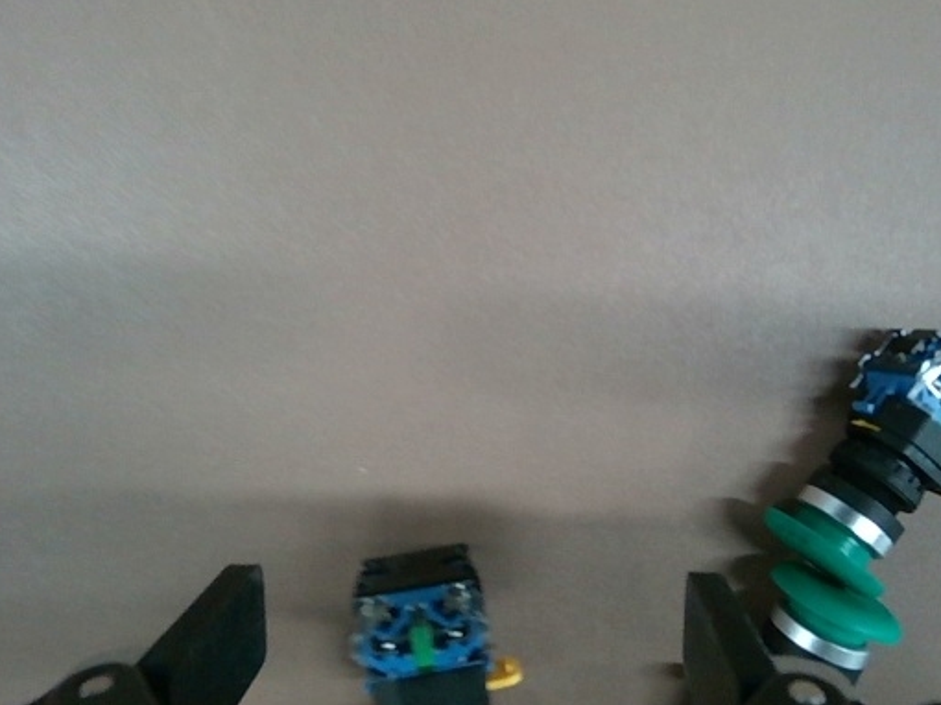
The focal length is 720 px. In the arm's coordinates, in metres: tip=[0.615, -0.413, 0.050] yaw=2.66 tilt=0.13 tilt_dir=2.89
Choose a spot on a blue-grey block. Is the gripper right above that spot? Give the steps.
Blue-grey block: at (419, 641)
Where the gripper would land: (467, 557)
Gap right in the image ≈ -0.014 m
Gap up in the image ≈ -0.019 m
Image right, in the arm's axes = (cos(yaw), sin(yaw)) = (cos(2.66), sin(2.66)) = (-0.886, 0.463)
Image up, in the arm's axes = (-sin(yaw), cos(yaw)) = (-0.463, -0.886)
Move = gap right * image right + gap up * image up = -0.014 * (-0.886, 0.463) + (-0.019) * (-0.463, -0.886) = (0.021, 0.010) m
Target = tip + move = (0.615, -0.413) + (0.021, 0.010) = (0.636, -0.403) m
Distance to move = sqrt(0.021^2 + 0.010^2) = 0.023 m
Lined up (within 0.02 m)? 0.023 >= 0.02, so no
